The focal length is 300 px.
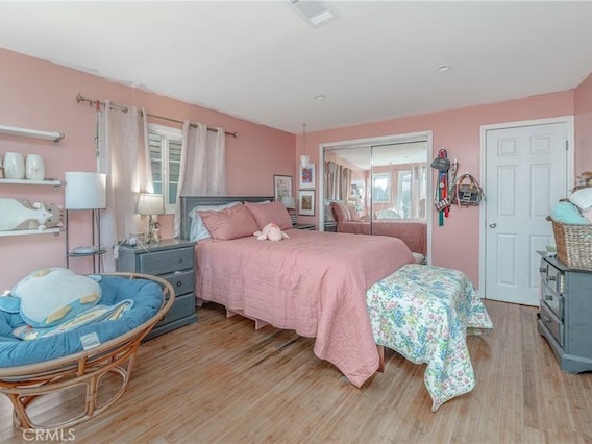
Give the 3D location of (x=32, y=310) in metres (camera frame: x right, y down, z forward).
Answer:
(-1.65, 0.55, 1.90)

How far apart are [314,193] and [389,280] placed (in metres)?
3.02

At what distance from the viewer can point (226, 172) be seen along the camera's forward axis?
4105 millimetres

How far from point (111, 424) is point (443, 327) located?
1.95 meters

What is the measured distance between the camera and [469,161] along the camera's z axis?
3.71 m

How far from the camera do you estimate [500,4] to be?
1.79 meters

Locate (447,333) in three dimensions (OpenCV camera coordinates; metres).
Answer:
(0.92, 0.67, 1.78)

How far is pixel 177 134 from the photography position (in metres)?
3.51

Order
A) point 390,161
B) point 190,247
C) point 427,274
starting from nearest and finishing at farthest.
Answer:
point 427,274, point 190,247, point 390,161

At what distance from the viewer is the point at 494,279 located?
11.8 feet

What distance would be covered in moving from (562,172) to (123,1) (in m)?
4.24

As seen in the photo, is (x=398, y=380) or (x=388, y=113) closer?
(x=398, y=380)

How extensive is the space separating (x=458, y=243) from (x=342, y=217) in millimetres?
1797

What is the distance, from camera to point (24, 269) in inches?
98.0

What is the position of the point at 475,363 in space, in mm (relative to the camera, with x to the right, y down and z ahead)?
(1340, 1052, 2189)

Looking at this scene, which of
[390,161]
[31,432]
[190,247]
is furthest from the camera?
[390,161]

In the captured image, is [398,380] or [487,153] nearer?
[398,380]

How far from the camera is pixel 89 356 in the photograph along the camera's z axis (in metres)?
1.50

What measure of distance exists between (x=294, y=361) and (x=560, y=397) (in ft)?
5.56

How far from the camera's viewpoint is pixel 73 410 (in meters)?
1.74

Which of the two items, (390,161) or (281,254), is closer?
(281,254)

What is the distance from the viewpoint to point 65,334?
1.47 meters

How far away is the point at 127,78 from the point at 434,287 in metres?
3.29
